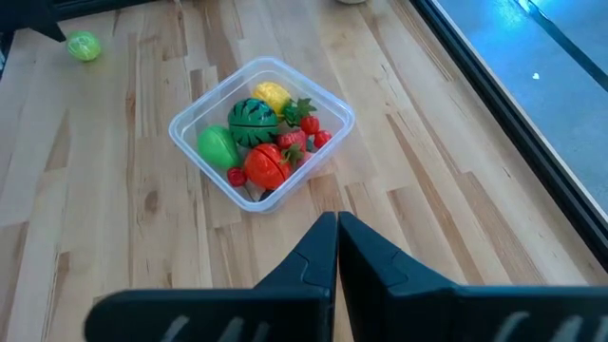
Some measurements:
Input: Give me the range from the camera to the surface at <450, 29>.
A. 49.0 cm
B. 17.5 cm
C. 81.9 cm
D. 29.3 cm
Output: A
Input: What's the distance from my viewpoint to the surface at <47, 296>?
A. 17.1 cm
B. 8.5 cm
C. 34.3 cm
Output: C
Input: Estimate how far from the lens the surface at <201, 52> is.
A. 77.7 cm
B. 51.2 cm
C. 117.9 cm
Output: B
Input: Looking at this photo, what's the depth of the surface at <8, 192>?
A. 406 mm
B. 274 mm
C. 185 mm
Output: A
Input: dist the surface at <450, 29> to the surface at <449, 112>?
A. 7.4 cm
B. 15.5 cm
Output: B
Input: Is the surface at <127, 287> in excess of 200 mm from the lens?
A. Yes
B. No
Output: A
